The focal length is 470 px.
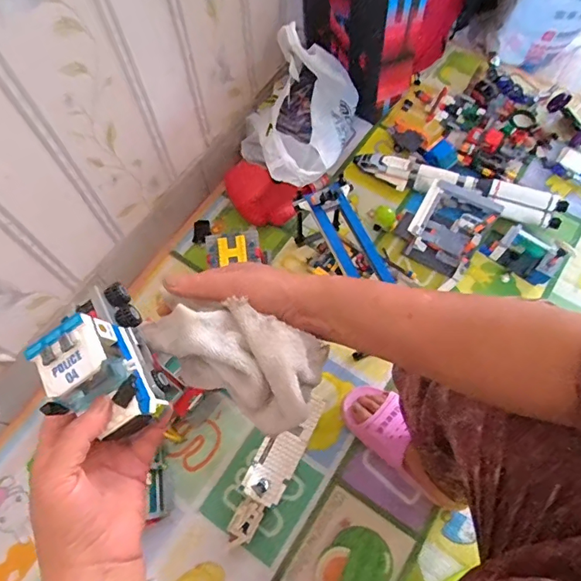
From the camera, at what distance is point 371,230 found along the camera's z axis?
0.971 meters

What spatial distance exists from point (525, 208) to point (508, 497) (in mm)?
674

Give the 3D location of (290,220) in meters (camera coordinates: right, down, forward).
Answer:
(-0.001, -0.141, 0.941)

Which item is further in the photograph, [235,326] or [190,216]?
[190,216]

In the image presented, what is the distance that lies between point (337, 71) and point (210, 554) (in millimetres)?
914

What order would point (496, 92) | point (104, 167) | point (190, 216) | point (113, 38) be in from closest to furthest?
point (113, 38) → point (104, 167) → point (190, 216) → point (496, 92)

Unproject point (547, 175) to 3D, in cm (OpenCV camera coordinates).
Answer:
(56.3, -25.1, 102.2)

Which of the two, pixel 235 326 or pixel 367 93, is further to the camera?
pixel 367 93

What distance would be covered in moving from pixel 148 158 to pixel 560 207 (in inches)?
30.90

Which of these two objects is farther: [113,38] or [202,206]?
[202,206]

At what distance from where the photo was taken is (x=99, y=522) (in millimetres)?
299

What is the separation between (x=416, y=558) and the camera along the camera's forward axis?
0.745m

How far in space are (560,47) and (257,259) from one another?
98.9 centimetres

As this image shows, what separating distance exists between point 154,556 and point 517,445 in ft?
1.988

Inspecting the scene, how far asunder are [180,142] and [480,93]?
0.714 m

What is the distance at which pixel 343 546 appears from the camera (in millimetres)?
749

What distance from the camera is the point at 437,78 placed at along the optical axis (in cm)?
115.2

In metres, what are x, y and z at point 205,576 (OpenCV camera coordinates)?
(-0.135, 0.454, 0.741)

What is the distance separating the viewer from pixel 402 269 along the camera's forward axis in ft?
3.019

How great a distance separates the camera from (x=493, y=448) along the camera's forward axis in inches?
16.06

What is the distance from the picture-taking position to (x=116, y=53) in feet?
2.057

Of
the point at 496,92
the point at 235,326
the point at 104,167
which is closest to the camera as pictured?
the point at 235,326

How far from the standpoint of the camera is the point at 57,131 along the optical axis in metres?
0.605
